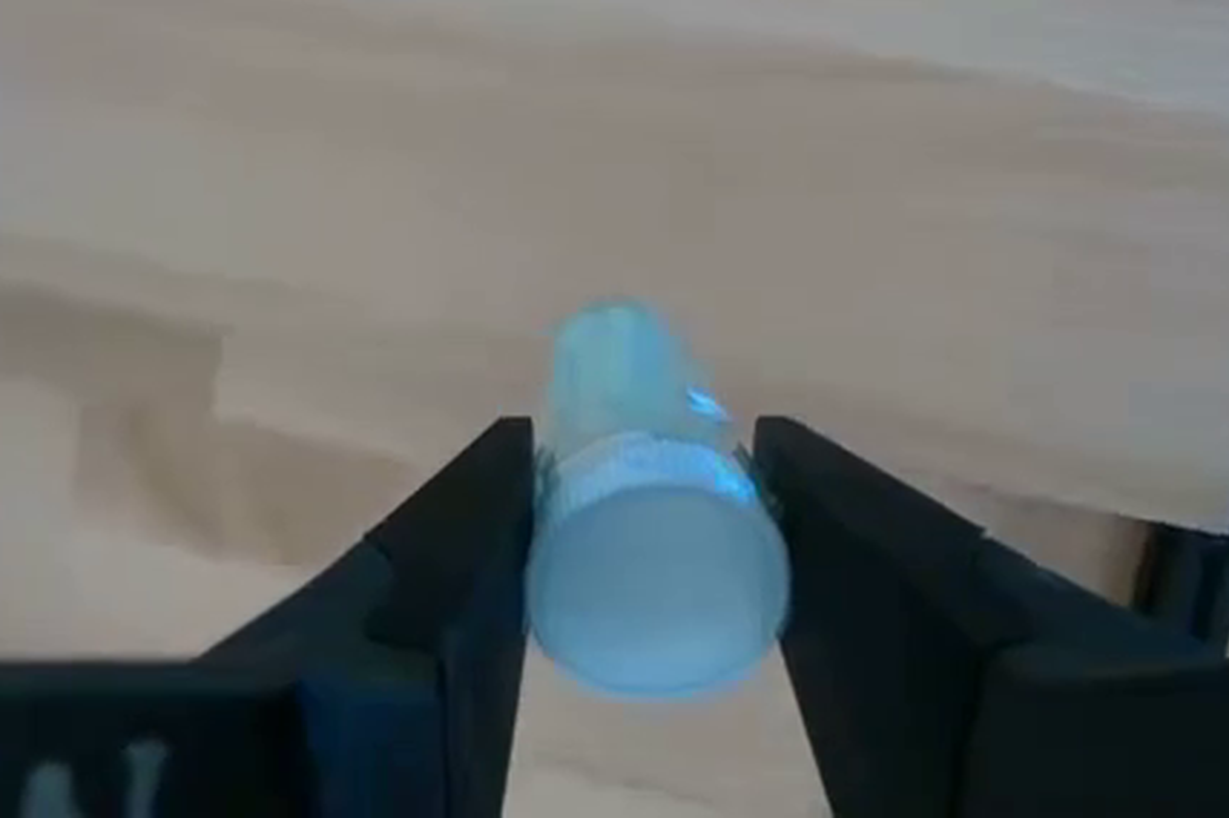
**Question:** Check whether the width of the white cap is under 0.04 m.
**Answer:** yes

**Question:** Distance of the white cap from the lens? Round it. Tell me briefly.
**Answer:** Around 0.09 m.

